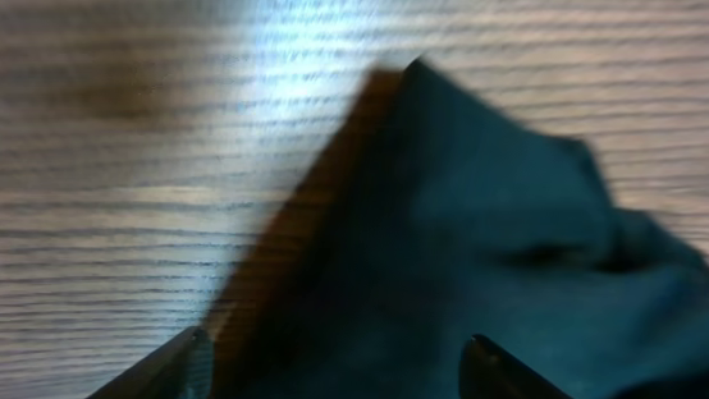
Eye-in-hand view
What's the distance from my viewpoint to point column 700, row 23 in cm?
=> 18.7
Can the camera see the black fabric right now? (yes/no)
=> Yes
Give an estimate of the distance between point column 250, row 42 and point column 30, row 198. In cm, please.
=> 8.5
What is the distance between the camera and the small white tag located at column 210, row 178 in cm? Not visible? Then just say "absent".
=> absent
